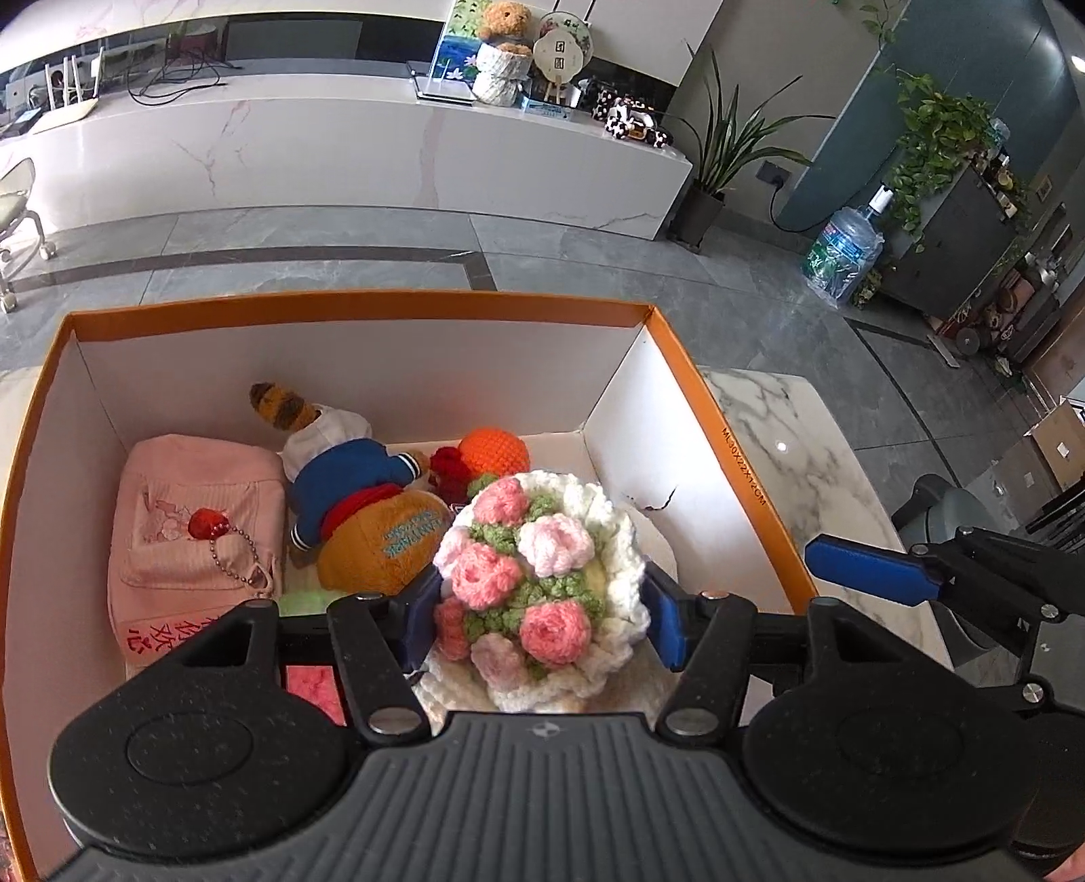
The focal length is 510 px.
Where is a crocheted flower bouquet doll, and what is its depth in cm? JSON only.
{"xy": [540, 614], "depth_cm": 10.9}
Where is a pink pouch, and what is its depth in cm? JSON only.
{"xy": [167, 586], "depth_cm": 16.3}
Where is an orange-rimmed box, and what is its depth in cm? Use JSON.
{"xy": [604, 396], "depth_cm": 31.2}
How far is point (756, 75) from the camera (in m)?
1.28
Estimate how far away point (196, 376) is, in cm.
18.7
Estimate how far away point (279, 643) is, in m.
0.08
